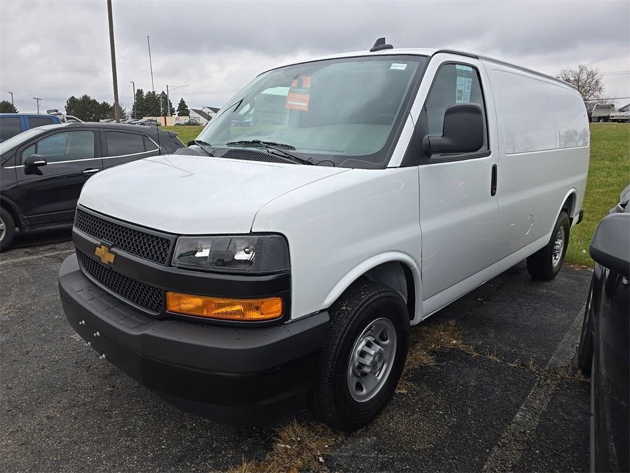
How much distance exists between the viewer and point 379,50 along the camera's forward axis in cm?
324

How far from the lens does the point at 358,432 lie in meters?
2.60

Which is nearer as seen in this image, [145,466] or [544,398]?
[145,466]

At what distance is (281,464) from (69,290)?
153cm

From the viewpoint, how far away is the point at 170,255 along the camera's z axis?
2064 millimetres

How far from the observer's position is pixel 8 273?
536 centimetres

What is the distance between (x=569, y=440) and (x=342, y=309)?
4.86 ft

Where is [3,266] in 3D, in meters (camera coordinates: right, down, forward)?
(-3.73, 0.37, 5.61)

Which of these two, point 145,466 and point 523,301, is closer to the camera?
point 145,466

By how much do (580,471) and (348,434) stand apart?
3.81ft

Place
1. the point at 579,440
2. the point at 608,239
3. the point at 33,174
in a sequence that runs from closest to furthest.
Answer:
1. the point at 608,239
2. the point at 579,440
3. the point at 33,174

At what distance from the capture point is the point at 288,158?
2.70 metres

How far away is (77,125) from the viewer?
279 inches

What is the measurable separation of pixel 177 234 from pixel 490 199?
90.9 inches

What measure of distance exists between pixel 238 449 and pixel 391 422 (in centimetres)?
88

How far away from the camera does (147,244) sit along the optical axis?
218 cm

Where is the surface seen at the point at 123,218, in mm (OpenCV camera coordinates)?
(-948, -90, 2322)

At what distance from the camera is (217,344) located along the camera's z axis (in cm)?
195

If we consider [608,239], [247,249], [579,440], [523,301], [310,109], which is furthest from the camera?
[523,301]

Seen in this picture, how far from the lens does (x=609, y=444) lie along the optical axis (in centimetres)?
150

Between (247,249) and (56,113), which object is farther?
(56,113)

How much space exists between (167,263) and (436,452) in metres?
1.67

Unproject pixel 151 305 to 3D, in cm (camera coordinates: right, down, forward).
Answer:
(-77, 33, 222)
